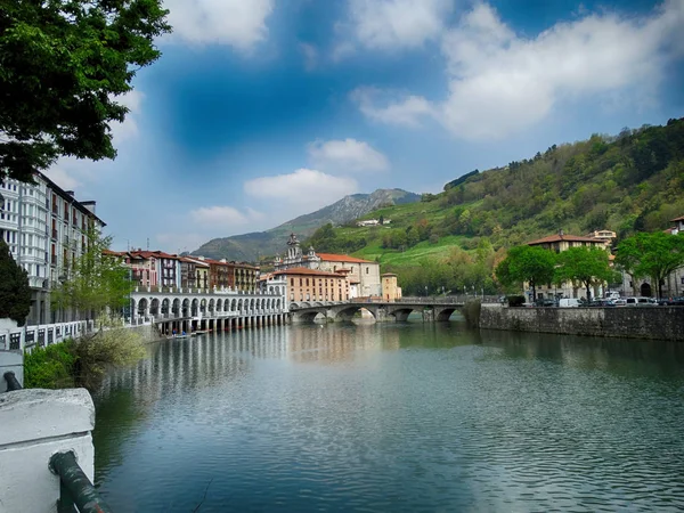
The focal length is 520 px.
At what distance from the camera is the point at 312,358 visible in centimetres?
5075

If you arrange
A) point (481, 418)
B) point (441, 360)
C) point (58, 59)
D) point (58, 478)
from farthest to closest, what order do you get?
point (441, 360) > point (481, 418) > point (58, 59) > point (58, 478)

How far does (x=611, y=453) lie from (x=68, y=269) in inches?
2135

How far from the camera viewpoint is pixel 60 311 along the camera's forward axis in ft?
168

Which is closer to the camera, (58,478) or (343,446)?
(58,478)

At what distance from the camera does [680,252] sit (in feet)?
199

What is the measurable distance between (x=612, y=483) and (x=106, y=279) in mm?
41660

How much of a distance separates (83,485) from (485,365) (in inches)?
1574

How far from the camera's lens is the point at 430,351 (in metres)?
52.1

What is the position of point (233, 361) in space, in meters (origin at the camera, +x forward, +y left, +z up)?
(48.25, 10.05, -9.74)

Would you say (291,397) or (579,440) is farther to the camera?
(291,397)

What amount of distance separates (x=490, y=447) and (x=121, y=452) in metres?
13.6

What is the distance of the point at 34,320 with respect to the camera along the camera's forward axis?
48406mm

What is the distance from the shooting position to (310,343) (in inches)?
2744

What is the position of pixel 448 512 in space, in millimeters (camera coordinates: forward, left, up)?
(13953, -2847, -6835)

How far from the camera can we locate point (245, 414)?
2534cm

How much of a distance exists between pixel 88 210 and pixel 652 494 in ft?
227

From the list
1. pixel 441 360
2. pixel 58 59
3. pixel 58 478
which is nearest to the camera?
pixel 58 478

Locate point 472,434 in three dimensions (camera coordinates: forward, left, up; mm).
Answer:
(20734, -5180, -7080)

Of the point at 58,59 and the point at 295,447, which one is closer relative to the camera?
the point at 58,59

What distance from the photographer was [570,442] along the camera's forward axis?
63.8ft

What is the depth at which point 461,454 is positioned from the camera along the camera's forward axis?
18422mm

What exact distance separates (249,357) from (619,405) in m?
35.6
